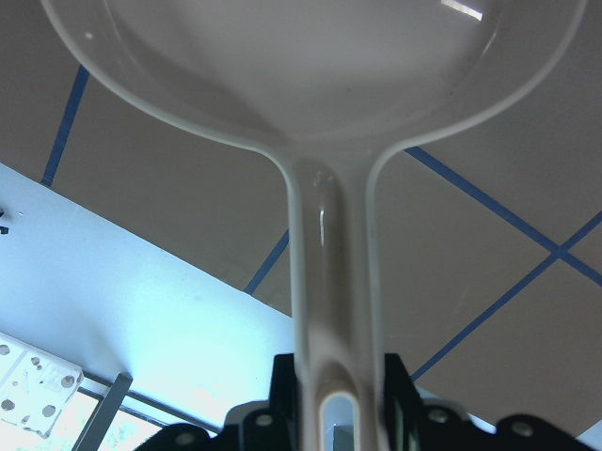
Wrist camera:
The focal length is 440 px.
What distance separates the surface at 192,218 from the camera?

Roughly 18.2 in.

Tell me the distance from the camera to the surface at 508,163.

The surface at 508,163 sits about 16.1 in away.

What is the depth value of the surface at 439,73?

I'd estimate 7.7 in.

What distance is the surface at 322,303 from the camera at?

It's 5.5 in away.

